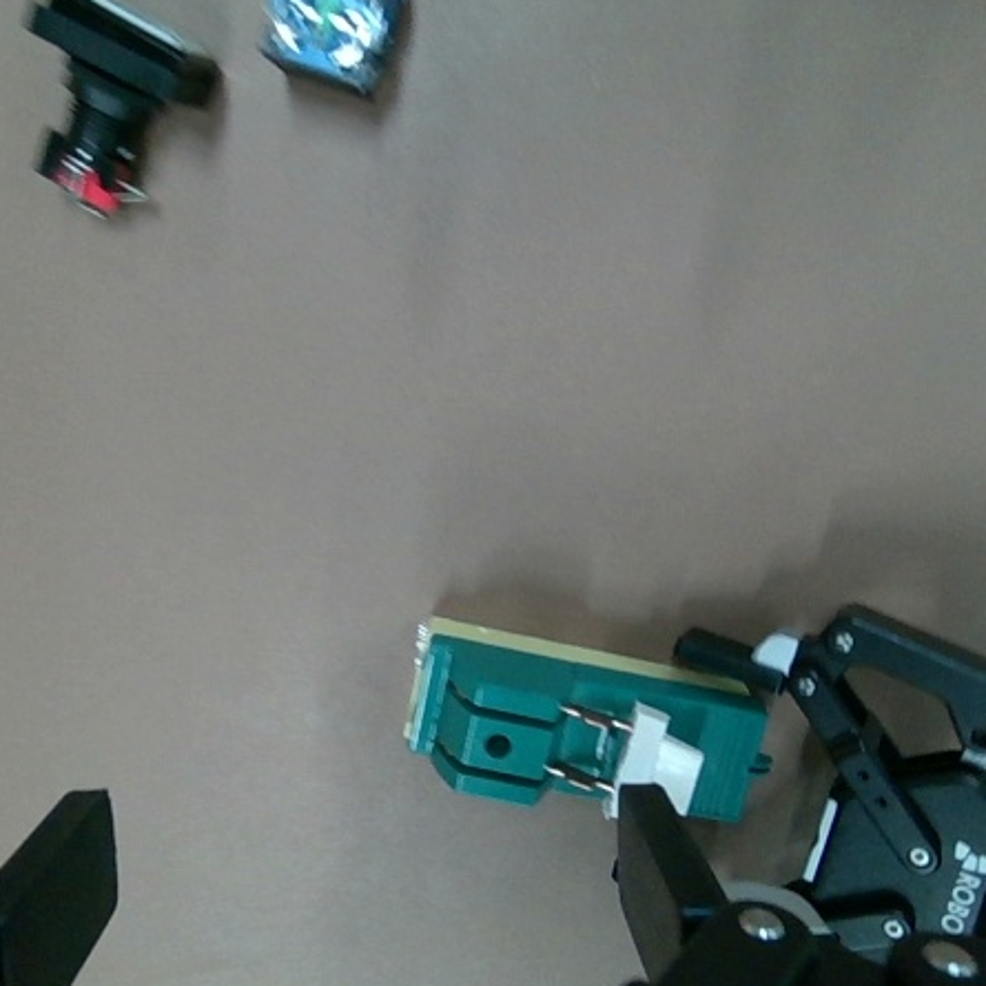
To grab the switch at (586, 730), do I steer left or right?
right
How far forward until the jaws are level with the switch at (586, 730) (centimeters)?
12.1 centimeters
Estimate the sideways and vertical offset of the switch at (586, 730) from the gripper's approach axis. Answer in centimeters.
6.7 centimeters right, 3.6 centimeters down
